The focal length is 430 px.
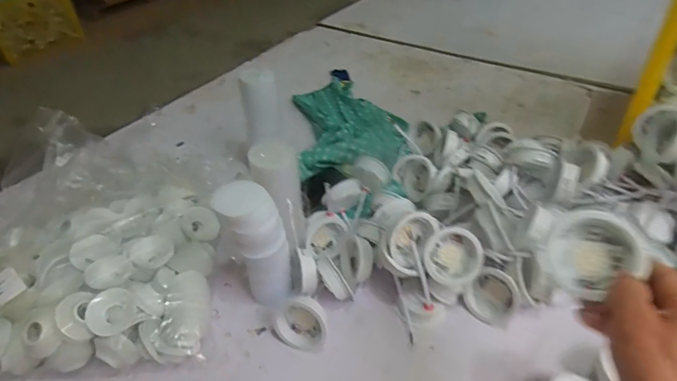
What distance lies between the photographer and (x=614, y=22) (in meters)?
1.320

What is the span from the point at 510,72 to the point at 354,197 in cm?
61.0

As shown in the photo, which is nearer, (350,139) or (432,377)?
(432,377)

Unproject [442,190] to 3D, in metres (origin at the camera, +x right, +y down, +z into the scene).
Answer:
(0.170, -0.001, 0.707)

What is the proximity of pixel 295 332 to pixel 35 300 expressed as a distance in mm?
352

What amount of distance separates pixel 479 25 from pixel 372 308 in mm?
1155

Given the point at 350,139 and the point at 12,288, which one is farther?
the point at 350,139

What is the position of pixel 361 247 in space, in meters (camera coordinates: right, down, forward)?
(0.032, 0.080, 0.603)

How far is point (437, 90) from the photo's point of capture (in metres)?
1.054

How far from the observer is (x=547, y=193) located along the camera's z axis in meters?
0.664

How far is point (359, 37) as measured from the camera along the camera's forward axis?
4.362ft

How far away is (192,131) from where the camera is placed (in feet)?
3.242

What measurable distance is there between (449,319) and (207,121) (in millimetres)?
718

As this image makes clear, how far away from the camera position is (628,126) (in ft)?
2.103

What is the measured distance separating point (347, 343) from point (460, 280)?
16.7cm

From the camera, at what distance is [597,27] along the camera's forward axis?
1.326 meters

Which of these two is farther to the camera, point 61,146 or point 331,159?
point 331,159

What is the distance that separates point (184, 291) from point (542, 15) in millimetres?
1402

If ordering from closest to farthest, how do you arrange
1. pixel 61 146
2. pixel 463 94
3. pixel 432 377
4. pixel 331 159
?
pixel 432 377 → pixel 61 146 → pixel 331 159 → pixel 463 94

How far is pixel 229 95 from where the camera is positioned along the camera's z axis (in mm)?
1062

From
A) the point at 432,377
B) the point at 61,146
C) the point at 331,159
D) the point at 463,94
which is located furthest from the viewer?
the point at 463,94

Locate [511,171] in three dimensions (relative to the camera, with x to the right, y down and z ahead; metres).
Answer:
(0.266, -0.029, 0.662)

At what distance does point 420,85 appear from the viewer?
3.530 ft
